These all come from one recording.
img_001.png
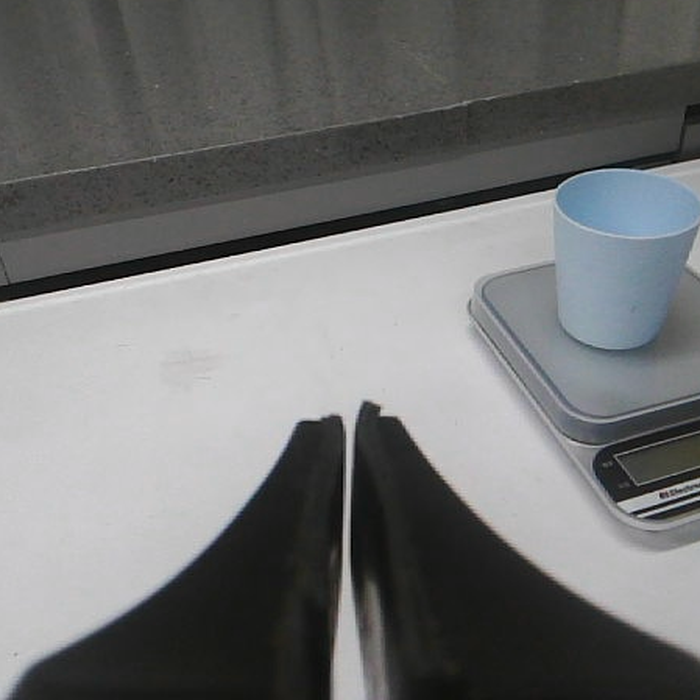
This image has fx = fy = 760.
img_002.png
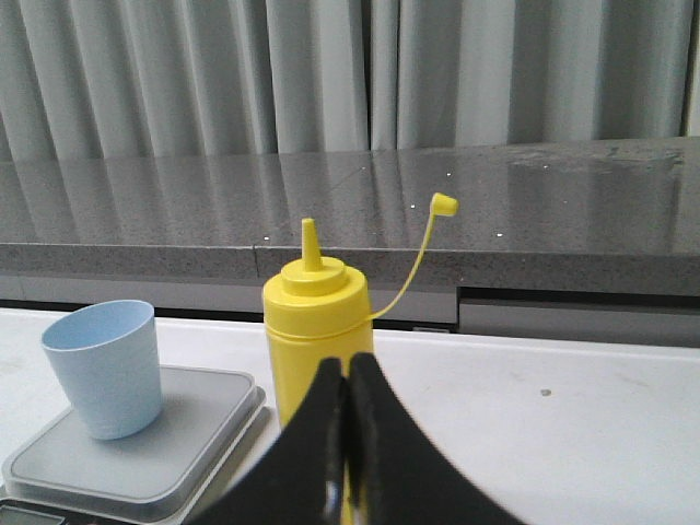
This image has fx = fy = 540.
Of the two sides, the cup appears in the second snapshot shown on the left.
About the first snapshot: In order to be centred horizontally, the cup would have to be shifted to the left.
